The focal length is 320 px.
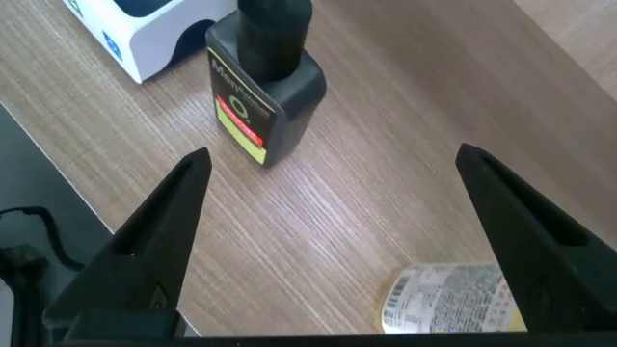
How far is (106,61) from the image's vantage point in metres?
0.247

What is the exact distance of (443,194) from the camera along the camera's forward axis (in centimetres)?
26.9

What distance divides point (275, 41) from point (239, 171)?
131 mm

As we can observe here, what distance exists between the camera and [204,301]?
21.5cm

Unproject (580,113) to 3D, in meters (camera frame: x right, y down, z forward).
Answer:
(0.270, -0.058, 0.310)

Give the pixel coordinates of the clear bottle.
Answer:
(453, 299)

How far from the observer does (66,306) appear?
0.061m

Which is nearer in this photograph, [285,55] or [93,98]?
[285,55]

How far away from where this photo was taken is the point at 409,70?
0.287 meters

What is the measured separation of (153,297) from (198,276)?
6.12 inches

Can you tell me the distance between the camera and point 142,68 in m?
0.228

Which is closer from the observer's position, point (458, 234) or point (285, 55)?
point (285, 55)

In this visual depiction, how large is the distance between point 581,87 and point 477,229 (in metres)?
0.196

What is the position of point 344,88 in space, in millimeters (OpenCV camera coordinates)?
(32, -73, 276)

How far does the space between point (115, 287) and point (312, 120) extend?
215 mm

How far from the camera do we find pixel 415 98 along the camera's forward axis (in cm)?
28.2

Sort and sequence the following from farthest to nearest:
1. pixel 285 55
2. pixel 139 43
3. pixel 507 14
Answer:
pixel 507 14 > pixel 139 43 > pixel 285 55

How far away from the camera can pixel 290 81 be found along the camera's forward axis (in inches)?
6.40
